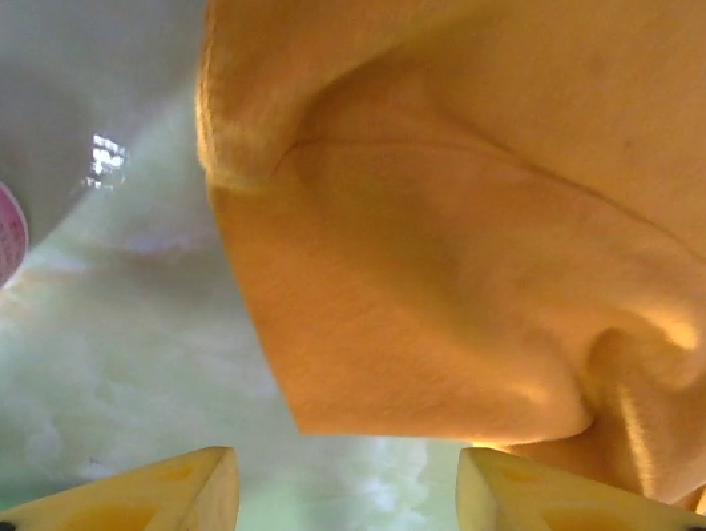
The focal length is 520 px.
Q1. From the point at column 322, row 186, how far is the point at column 513, row 333 in centimeters?
A1. 5.7 cm

Q2. Taking depth into account, what's the distance between the point at column 121, row 397 and the point at column 239, row 457 in centimeters?
A2. 3.6 cm

Q3. What is the direct line distance between the point at column 436, row 177 and the point at column 460, row 193 in centimeters?
A3. 0.7 cm

Q4. Can you tell if the point at column 513, row 333 is closer to the camera than the point at column 322, row 186?
A4. no

Q5. What's the distance to the point at column 239, row 457 from the camera position in centimeters?
A5. 14.0 cm

Q6. Tell me how far into the scene the point at column 436, row 177 sits, measured from the camera. Answer in centimeters.
A6. 10.4 cm

